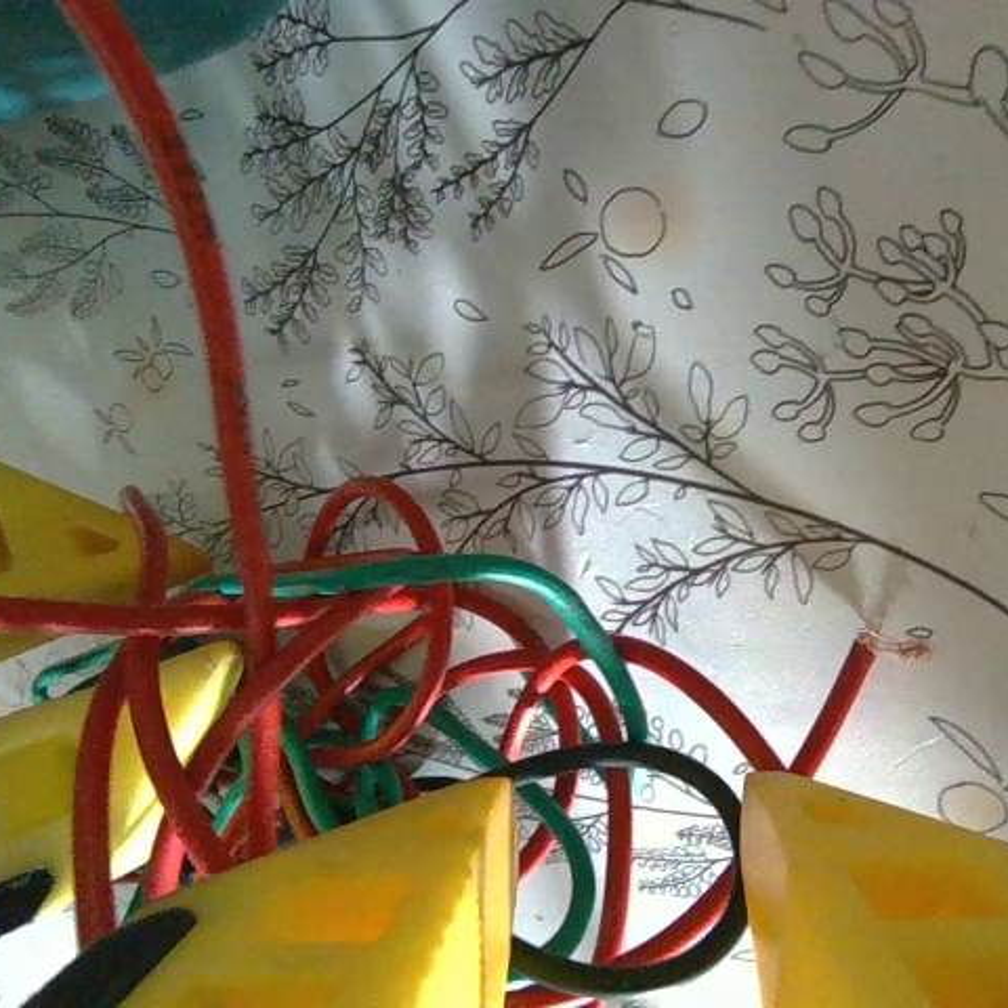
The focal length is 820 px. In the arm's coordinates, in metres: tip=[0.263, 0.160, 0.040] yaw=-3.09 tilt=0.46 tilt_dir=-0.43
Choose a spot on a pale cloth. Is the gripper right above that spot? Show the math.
Pale cloth: at (950, 316)
Going straight down, the gripper lands at: (666, 762)
Error right in the picture ~ 0.029 m
Error up in the picture ~ 0.055 m
Picture right, in the arm's axes = (cos(yaw), sin(yaw)) = (cos(-3.09), sin(-3.09)) = (-0.999, -0.052)
Picture up, in the arm's axes = (-sin(yaw), cos(yaw)) = (0.052, -0.999)
Move = error right * picture right + error up * picture up = 0.029 * (-0.999, -0.052) + 0.055 * (0.052, -0.999) = (-0.026, -0.056) m
New position = tip + move = (0.263, 0.160) + (-0.026, -0.056) = (0.237, 0.104) m
Distance to move = sqrt((-0.026)**2 + (-0.056)**2) = 0.062 m
Lined up (within 0.02 m)? 0.062 >= 0.02, so no
